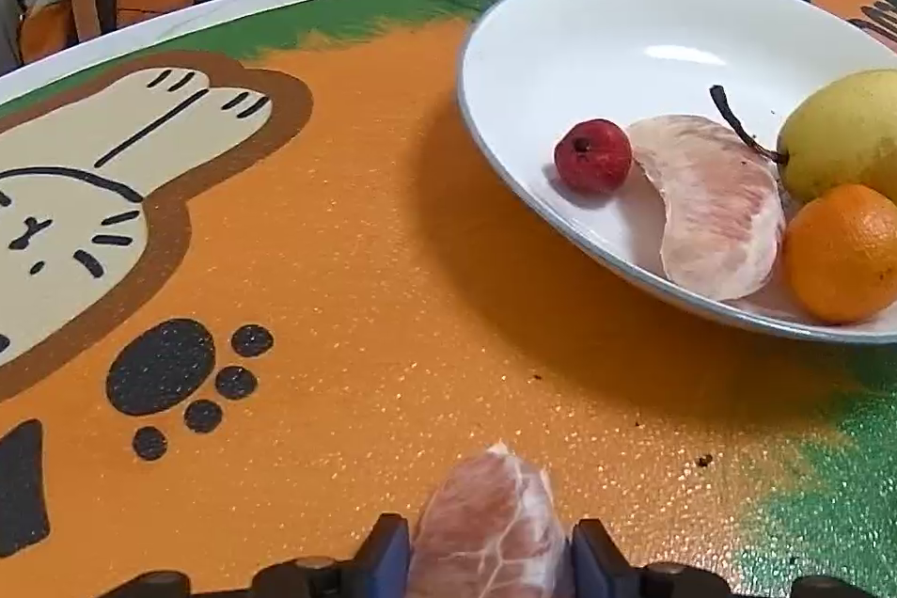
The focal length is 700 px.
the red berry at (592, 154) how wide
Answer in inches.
Approximately 1.0 in
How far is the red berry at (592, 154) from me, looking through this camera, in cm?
Approximately 21.2 cm
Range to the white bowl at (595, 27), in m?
Approximately 0.259 m
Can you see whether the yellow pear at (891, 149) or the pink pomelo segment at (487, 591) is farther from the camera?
The yellow pear
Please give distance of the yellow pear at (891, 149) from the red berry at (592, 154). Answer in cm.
Approximately 9.6 cm
